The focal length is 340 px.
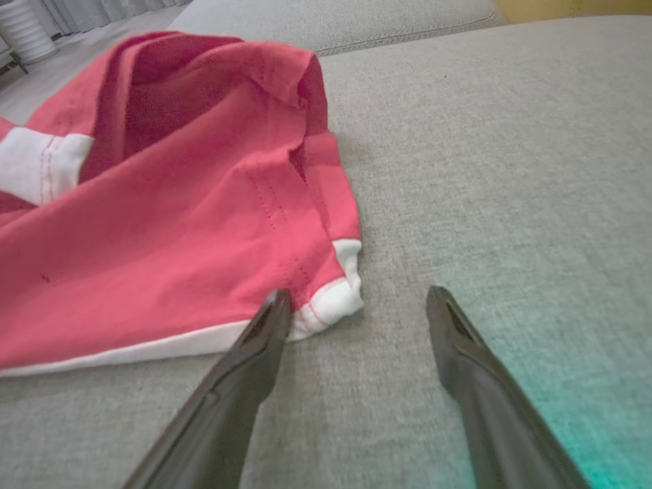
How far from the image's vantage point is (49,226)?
0.400 ft

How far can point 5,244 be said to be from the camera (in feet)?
0.388

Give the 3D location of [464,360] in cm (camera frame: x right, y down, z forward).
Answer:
(3.1, 2.6, 7.2)

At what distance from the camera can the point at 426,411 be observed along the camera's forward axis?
0.079 metres

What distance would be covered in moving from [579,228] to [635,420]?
6.2cm

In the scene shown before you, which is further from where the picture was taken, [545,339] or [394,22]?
[394,22]

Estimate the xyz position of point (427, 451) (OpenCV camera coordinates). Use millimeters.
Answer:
(24, 49, 73)

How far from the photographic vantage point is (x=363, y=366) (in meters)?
0.089

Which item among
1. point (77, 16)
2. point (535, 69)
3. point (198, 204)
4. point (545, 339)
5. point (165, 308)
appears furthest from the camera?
point (77, 16)

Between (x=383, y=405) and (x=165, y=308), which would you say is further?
(x=165, y=308)

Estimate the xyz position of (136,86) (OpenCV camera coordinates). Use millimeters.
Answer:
(-75, -63, 144)

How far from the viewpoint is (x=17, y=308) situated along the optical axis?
119 mm

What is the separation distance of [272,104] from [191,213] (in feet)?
0.194

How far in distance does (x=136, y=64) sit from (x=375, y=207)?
0.110m

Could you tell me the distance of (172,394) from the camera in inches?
3.74

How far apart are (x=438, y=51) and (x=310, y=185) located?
0.183 metres

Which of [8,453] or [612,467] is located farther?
[8,453]

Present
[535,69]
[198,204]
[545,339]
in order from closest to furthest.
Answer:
[545,339] → [198,204] → [535,69]

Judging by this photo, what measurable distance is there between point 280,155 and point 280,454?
99 millimetres

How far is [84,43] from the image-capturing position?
2.657 meters

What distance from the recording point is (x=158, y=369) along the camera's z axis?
101 mm

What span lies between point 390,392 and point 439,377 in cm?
1.3

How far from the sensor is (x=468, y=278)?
0.101 meters
